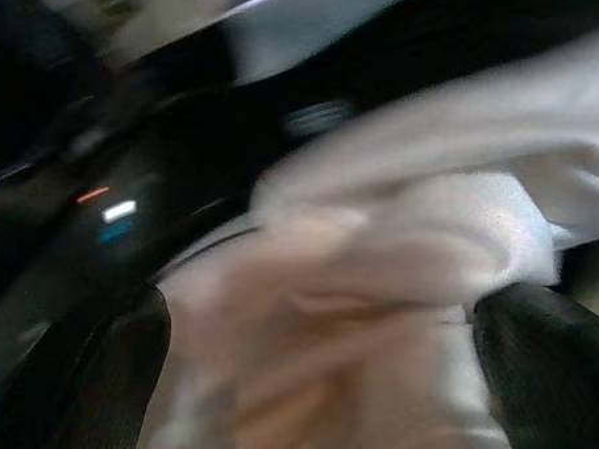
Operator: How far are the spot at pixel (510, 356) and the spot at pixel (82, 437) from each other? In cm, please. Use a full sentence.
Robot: From the spot at pixel (510, 356) to the spot at pixel (82, 437) it is 6.8cm.
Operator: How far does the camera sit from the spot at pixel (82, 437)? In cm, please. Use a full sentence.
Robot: The spot at pixel (82, 437) lies at roughly 6.4cm from the camera.
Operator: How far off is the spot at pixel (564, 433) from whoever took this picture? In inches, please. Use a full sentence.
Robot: The estimated depth of the spot at pixel (564, 433) from the camera is 3.0in.
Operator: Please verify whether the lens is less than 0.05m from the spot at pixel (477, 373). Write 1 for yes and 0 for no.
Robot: 0
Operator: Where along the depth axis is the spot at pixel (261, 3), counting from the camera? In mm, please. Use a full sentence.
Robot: Seen from the camera, the spot at pixel (261, 3) lies at a depth of 296mm.
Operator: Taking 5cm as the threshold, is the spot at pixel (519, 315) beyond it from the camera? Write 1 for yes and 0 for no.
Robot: 1
